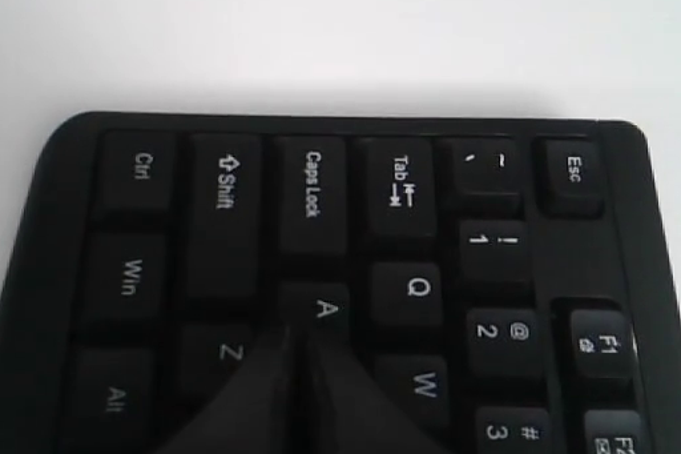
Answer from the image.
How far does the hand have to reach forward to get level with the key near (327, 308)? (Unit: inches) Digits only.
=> 0.6
